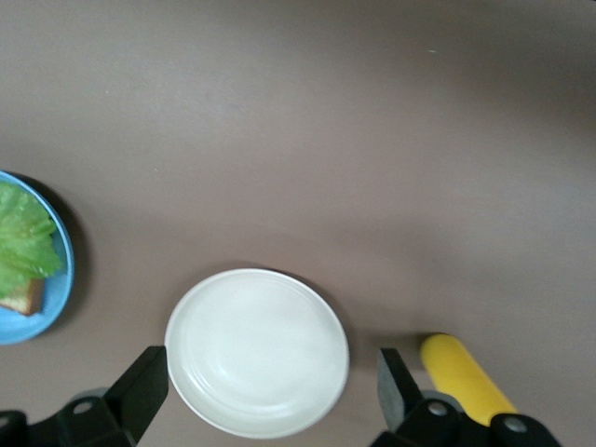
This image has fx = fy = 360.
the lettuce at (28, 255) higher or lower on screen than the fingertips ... higher
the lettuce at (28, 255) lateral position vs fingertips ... left: 27.2 centimeters
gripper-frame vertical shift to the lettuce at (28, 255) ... up: 0.3 centimeters
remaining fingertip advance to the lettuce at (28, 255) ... 21.4 centimeters
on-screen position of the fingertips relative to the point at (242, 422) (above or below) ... above
